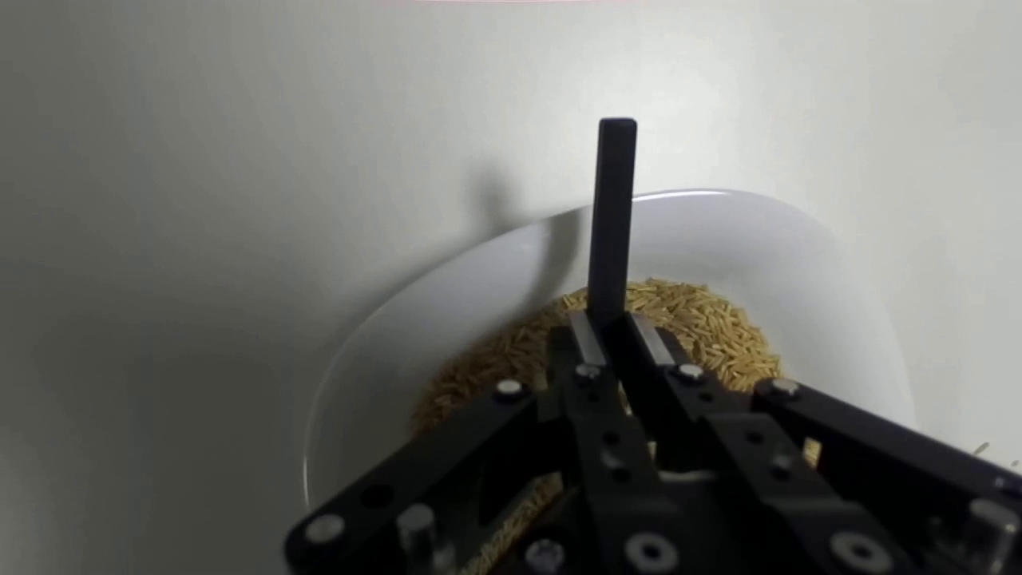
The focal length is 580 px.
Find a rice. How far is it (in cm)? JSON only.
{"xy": [710, 327], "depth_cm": 21.7}
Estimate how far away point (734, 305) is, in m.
0.22
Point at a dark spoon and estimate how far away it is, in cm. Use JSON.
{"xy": [612, 200], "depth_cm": 15.5}
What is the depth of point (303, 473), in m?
0.23
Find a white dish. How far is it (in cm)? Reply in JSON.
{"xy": [767, 220], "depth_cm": 20.3}
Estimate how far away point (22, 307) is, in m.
0.20
